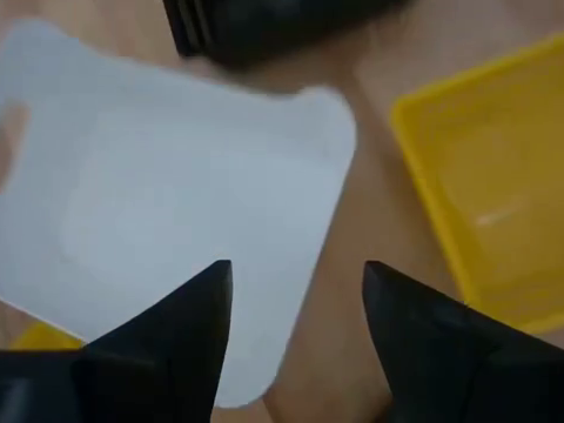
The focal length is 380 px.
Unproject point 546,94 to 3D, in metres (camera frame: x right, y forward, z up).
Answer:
(0.149, 0.217, 0.066)

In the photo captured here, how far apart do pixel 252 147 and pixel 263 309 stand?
0.102m

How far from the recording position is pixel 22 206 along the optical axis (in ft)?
0.886

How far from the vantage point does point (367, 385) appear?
21.8cm

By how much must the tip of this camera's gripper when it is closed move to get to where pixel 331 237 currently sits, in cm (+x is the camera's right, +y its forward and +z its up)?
(2.4, 12.1, 0.4)

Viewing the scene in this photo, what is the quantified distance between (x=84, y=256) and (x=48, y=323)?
52 millimetres

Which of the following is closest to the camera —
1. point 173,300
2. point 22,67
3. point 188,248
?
point 173,300

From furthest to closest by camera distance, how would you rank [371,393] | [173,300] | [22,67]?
[22,67], [371,393], [173,300]

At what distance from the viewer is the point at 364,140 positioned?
233 mm

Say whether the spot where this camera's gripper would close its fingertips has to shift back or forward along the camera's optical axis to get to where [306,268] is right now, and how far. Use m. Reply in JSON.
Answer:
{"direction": "forward", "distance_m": 0.121}

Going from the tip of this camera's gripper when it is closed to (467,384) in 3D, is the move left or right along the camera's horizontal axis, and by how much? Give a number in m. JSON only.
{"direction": "right", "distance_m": 0.024}

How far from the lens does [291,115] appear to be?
0.796 ft

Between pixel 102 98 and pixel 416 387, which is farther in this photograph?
pixel 102 98

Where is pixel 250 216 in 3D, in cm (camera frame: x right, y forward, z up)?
(-2.0, 24.0, -0.3)

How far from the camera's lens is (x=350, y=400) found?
8.59 inches

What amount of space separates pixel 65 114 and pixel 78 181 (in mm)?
52

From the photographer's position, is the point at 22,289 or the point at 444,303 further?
the point at 22,289

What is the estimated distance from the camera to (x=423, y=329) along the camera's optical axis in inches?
2.93

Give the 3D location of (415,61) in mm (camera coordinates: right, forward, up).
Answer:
(81, 233, 91)

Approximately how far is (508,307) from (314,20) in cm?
19.7

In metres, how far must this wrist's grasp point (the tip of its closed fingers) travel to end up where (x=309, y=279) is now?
0.122

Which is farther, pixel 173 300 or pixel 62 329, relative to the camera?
pixel 62 329

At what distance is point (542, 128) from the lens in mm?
216

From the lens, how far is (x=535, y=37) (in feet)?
0.731

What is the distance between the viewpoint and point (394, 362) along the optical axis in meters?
0.087

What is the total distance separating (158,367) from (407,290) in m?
0.055
